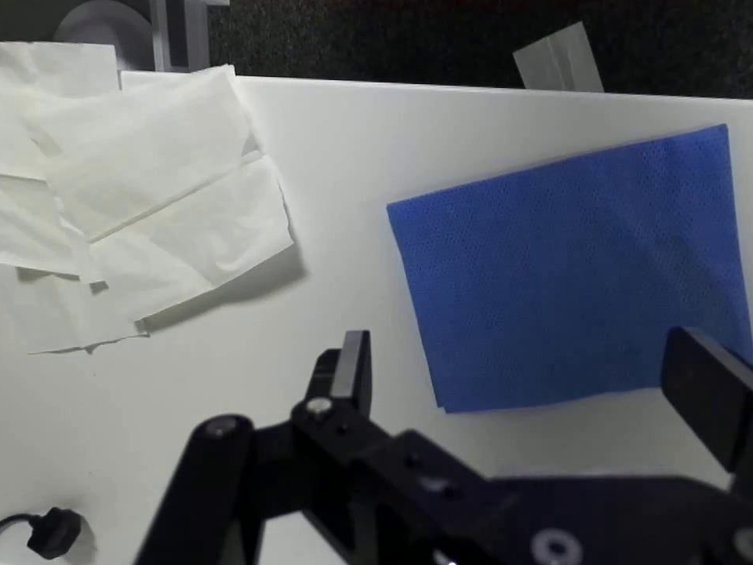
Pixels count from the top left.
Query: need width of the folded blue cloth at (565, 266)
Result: approx. 24.5 centimeters
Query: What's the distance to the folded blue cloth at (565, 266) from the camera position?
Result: approx. 41.4 centimeters
